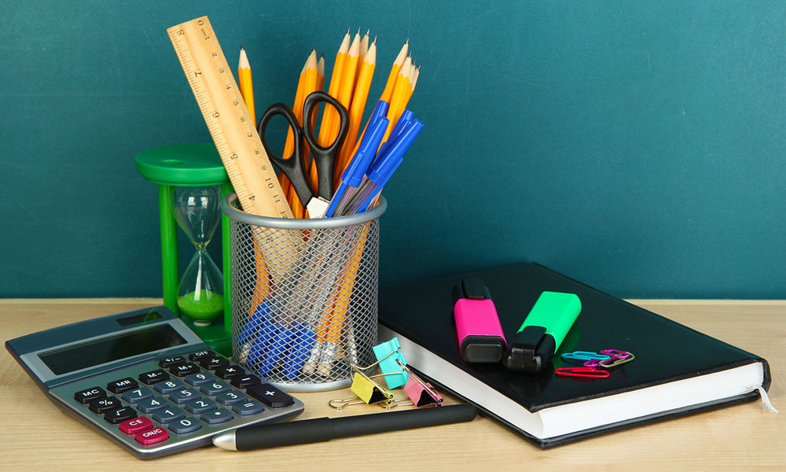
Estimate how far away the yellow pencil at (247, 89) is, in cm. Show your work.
Edge pixels: (243, 47), (252, 120)
Actual span across the line of sight ~ 4.0 cm
Apparent span = sqrt((252 - 243)**2 + (120 - 47)**2) = 74 px
Focal length ~ 1850 px
Depth = focal length * actual span / apparent span = 1850 * 4.0 / 74 = 100.0 cm
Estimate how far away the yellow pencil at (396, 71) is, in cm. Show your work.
Edge pixels: (407, 40), (384, 100)
Actual span across the line of sight ~ 3.5 cm
Apparent span = sqrt((407 - 384)**2 + (100 - 40)**2) = 64 px
Depth = focal length * actual span / apparent span = 1850 * 3.5 / 64 = 101.2 cm
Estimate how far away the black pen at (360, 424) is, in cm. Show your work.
Edge pixels: (214, 444), (476, 409)
Actual span across the line of sight ~ 13.5 cm
Apparent span = sqrt((476 - 214)**2 + (444 - 409)**2) = 264 px
Depth = focal length * actual span / apparent span = 1850 * 13.5 / 264 = 94.6 cm
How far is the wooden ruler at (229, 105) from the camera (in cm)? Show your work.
Edge pixels: (186, 21), (270, 217)
Actual span across the line of sight ~ 11.5 cm
Apparent span = sqrt((270 - 186)**2 + (217 - 21)**2) = 213 px
Depth = focal length * actual span / apparent span = 1850 * 11.5 / 213 = 99.9 cm
